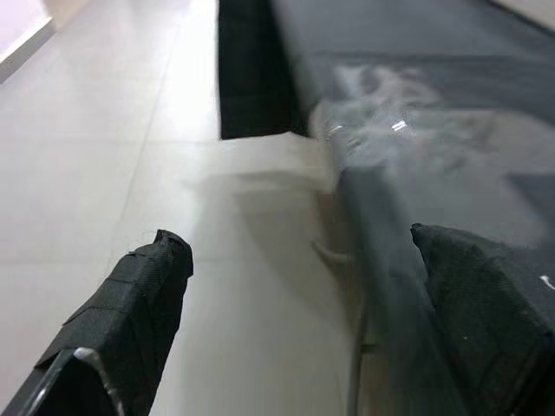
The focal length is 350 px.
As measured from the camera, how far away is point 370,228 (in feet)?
0.435

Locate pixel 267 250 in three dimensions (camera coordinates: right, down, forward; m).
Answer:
(-0.025, 0.097, 0.884)

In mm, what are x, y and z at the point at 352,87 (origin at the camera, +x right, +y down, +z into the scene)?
(46, -76, 211)

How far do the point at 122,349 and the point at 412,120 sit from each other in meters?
0.171

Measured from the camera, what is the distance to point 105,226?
2.971ft

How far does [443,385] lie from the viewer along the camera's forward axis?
0.266ft

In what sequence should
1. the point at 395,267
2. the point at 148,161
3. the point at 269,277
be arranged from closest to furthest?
1. the point at 395,267
2. the point at 269,277
3. the point at 148,161

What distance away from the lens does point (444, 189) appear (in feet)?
0.471

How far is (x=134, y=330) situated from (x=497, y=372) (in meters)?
0.070

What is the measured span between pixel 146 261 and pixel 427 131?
151 mm

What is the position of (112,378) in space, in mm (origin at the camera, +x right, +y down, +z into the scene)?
(-29, 29, 61)

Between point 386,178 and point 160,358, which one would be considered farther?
point 386,178

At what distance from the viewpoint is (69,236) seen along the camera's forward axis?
0.880m

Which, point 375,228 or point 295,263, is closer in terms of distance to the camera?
point 375,228

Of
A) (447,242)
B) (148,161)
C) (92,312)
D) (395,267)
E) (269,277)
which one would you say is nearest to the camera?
(92,312)

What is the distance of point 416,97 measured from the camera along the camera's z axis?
20.0 centimetres

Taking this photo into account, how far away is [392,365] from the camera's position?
0.295 feet

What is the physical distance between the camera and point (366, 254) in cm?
12.8

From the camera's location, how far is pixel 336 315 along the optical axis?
80.0 cm

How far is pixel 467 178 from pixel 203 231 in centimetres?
80.9

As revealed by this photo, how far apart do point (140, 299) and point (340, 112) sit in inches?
6.10

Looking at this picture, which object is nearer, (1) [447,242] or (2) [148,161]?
(1) [447,242]

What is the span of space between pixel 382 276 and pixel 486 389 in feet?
0.159
